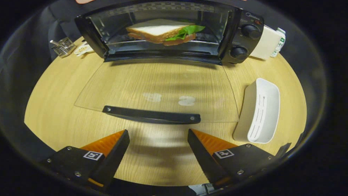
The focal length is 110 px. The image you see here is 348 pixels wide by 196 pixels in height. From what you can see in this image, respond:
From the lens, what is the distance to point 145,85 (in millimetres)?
237

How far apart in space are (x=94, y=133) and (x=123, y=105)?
0.091 meters

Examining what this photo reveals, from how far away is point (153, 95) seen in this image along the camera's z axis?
0.224 metres

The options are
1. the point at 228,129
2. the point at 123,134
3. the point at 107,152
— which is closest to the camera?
the point at 107,152

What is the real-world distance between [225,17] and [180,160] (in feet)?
0.953

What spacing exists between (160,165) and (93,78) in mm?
287

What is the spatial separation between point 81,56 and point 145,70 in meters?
0.336

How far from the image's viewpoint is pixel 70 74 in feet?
0.890

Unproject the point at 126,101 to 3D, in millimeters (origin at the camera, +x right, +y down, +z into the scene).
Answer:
(-95, 8, 218)

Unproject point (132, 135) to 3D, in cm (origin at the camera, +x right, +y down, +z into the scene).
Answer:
(-6.9, 7.4, 17.9)

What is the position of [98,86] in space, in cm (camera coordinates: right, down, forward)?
(-18.5, -3.0, 23.9)

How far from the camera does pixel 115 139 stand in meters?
0.115

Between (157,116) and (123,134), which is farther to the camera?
(157,116)

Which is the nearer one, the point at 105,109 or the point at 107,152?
the point at 107,152

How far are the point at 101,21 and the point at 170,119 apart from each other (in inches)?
11.57

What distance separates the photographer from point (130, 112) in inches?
7.64

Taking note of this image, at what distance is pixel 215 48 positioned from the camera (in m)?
0.230

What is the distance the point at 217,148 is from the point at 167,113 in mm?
114

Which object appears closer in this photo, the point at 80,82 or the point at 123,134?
the point at 123,134

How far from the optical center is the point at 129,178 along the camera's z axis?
0.455 feet

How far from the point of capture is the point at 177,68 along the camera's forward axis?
10.08 inches

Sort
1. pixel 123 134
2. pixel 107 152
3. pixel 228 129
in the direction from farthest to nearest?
1. pixel 228 129
2. pixel 123 134
3. pixel 107 152

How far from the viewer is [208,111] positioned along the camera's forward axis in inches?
8.00
